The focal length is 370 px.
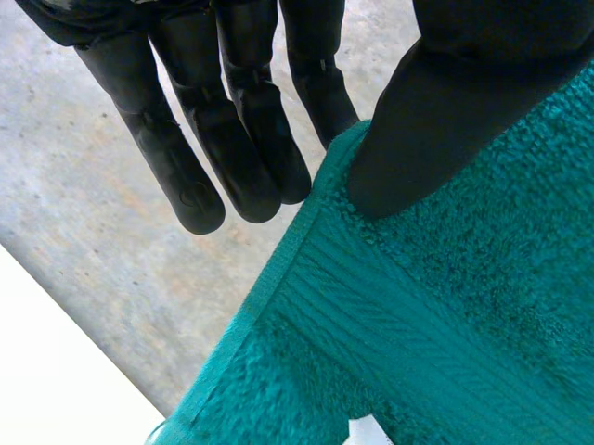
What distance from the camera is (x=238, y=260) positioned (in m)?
0.69

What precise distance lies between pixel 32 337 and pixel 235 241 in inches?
14.56

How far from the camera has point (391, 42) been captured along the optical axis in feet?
2.42

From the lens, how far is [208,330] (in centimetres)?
67.2

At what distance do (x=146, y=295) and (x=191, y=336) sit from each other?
0.370 ft

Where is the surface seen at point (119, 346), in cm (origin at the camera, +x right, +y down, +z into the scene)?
(-32.6, 22.1, 66.1)

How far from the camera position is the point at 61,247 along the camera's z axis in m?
0.67

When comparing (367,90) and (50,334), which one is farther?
(367,90)

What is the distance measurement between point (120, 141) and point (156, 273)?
26.0 cm

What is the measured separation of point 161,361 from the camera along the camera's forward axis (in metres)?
0.66

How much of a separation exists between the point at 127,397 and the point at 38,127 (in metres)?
0.52

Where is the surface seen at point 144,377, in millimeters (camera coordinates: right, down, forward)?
(-280, 278, 659)

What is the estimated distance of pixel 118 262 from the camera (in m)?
0.67

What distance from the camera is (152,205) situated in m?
0.68

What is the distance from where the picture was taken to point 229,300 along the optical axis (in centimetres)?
67.8

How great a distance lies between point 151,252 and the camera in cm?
67.7

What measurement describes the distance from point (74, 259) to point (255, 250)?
33.4 centimetres

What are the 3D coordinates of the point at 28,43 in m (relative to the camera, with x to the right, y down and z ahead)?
(-0.515, -0.350, 0.691)

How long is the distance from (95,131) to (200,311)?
0.40 metres
